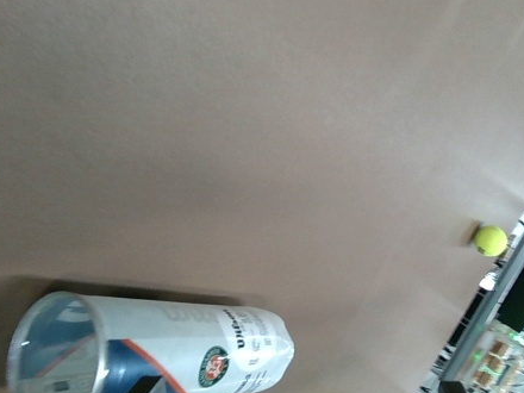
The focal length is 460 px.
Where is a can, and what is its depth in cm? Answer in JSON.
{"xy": [174, 344], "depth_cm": 28.8}
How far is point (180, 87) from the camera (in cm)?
27.1
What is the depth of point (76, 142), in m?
0.240
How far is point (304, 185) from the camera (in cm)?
41.8
